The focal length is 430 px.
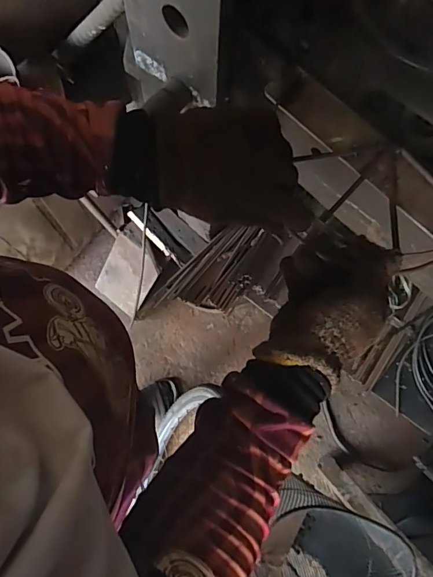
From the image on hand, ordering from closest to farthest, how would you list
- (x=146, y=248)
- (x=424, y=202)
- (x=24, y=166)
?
(x=24, y=166) → (x=424, y=202) → (x=146, y=248)

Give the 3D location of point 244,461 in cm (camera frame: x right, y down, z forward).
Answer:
(2.1, 13.1, 32.5)

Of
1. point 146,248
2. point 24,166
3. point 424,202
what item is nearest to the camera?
point 24,166

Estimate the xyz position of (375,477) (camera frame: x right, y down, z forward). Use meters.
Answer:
(0.465, 0.553, 1.255)

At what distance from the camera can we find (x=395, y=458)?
124.4cm

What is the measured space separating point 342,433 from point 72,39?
47.35 inches

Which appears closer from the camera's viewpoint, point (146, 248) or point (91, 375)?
point (91, 375)

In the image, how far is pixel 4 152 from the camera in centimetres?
31.6

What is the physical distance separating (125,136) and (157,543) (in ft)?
0.991

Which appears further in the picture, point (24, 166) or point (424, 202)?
point (424, 202)

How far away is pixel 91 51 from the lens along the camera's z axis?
2.158 ft

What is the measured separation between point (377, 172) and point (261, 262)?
1.781 feet

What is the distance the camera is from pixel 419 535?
41.80 inches

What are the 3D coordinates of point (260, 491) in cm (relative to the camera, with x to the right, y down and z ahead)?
(3.3, 15.2, 32.1)

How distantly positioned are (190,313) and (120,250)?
30.8 centimetres

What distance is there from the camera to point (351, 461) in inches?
50.68

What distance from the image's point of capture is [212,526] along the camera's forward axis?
30.7cm

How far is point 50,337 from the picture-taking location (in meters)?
0.319

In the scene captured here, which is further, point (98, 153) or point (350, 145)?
point (350, 145)

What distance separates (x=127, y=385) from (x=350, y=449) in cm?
109.5

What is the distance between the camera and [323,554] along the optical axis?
103.7 cm

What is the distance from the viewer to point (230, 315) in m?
1.344

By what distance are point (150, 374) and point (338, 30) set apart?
3.265ft
